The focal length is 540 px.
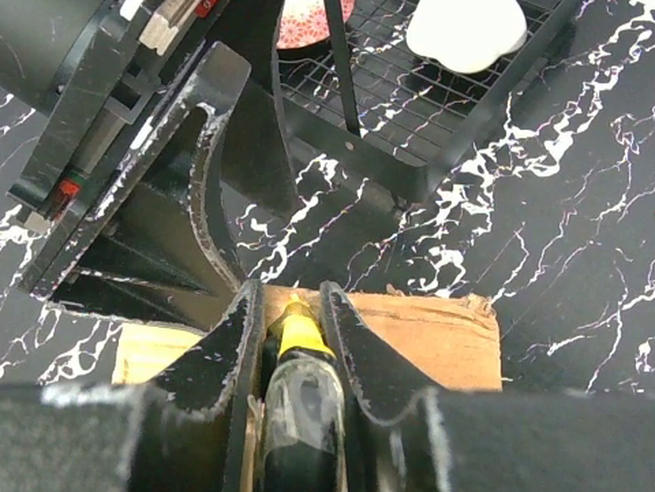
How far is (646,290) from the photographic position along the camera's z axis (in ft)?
1.236

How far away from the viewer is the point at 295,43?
1.555ft

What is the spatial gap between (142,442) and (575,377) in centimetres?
36.9

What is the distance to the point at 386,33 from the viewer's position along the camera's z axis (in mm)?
513

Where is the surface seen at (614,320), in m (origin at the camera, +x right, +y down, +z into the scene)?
(0.193, 0.050, 0.370)

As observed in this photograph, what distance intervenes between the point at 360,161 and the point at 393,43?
170 millimetres

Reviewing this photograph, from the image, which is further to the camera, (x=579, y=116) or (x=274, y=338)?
(x=579, y=116)

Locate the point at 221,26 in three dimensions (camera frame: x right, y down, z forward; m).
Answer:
(-0.040, -0.083, 0.197)

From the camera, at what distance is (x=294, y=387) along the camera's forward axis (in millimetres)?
82

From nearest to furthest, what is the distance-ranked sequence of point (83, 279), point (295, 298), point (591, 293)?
point (295, 298), point (83, 279), point (591, 293)

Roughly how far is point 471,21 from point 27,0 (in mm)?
377

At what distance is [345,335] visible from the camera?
10.3cm

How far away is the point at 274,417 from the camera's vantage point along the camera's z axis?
0.263 ft

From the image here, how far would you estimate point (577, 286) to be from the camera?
1.257 ft

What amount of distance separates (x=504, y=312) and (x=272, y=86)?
24.8 centimetres

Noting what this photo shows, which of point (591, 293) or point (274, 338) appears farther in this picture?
point (591, 293)

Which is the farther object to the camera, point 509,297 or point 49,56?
point 509,297

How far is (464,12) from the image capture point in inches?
17.02

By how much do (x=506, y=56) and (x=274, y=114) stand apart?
1.046 feet

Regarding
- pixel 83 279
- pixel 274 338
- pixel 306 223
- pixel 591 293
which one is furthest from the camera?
pixel 306 223

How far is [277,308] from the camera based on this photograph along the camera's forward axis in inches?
5.11

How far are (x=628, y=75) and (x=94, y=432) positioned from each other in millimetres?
529

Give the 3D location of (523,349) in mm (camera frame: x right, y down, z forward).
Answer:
(131, 69, 368)
